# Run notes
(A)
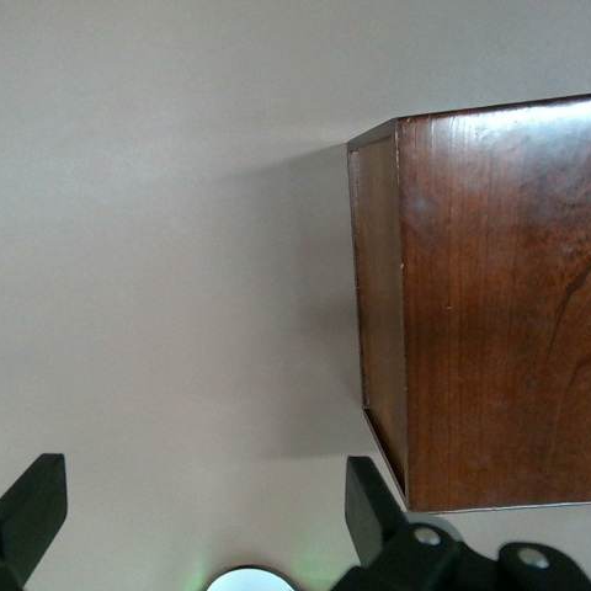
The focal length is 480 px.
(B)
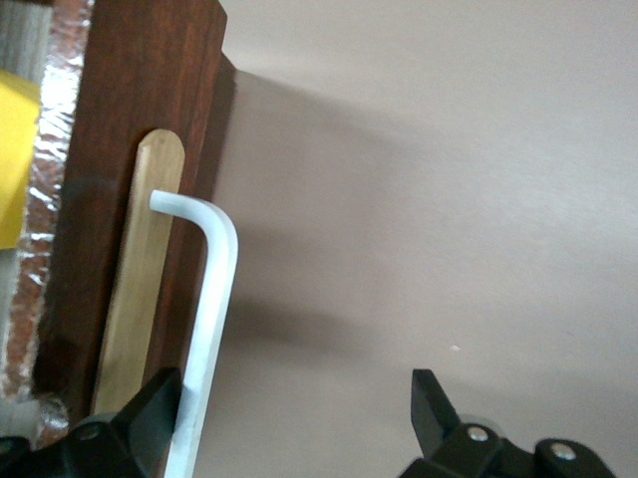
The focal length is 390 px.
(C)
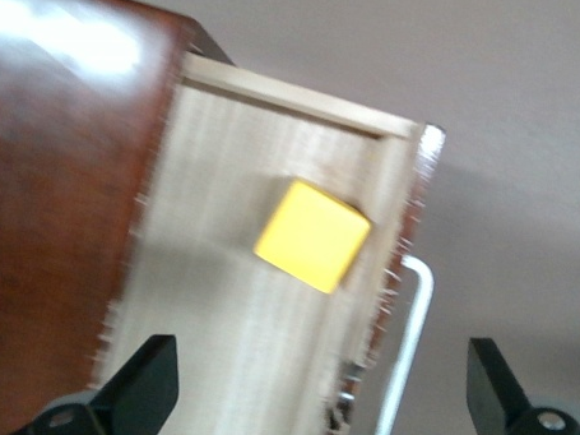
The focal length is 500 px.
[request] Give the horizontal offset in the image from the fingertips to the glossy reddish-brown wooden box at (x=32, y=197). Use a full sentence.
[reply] Lining my fingers up with the glossy reddish-brown wooden box at (x=32, y=197) takes a sideways move of 13.8 cm left.
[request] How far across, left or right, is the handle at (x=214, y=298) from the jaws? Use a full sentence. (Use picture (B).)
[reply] The left-right offset of the handle at (x=214, y=298) with respect to the end effector is 2.6 cm left.
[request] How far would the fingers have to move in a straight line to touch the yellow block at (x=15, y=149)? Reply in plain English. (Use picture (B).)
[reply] Straight-line range from the fingertips to the yellow block at (x=15, y=149): 16.8 cm.
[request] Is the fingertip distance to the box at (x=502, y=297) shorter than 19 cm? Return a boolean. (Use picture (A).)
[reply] False
